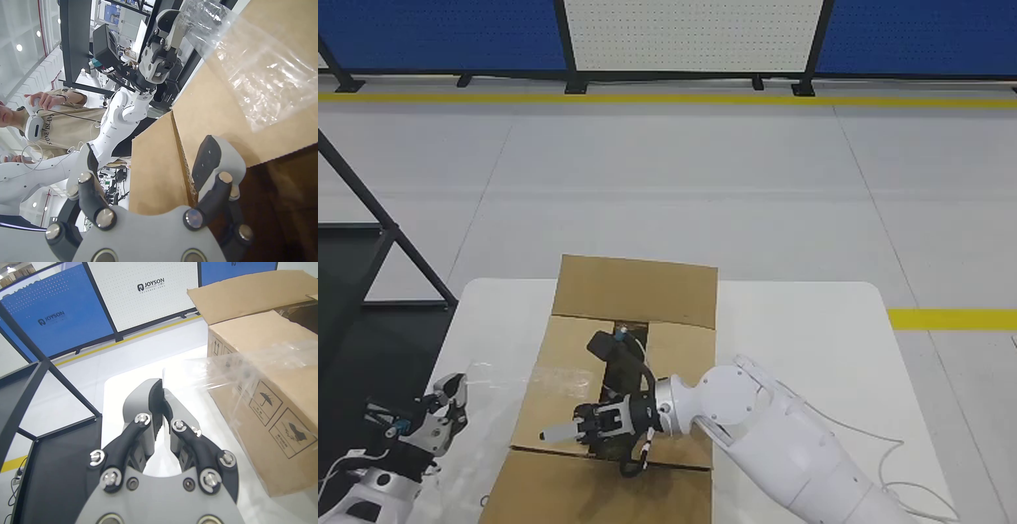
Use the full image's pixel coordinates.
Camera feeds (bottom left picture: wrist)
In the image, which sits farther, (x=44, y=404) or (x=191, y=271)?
(x=191, y=271)

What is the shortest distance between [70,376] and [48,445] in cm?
146.6

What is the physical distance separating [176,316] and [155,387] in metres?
2.501

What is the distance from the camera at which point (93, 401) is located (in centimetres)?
138.3

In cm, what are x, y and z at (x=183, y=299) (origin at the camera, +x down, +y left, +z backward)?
(-150.2, -38.8, -208.1)

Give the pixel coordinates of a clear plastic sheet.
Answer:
(259, 362)

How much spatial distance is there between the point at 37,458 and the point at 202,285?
8.956 feet

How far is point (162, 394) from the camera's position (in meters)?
0.121

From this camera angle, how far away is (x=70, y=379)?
178.1 centimetres

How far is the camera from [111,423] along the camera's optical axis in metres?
0.333

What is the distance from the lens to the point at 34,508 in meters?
0.464

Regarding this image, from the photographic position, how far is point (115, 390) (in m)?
0.413

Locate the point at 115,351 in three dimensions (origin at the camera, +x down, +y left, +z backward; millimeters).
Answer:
(-639, 667, -2032)

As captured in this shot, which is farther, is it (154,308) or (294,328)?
(154,308)

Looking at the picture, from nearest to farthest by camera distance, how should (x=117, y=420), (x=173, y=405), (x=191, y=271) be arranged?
1. (x=173, y=405)
2. (x=117, y=420)
3. (x=191, y=271)

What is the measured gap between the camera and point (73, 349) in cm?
223.9

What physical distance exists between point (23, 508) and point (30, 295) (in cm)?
243.9

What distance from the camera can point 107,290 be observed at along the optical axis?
70.73 inches
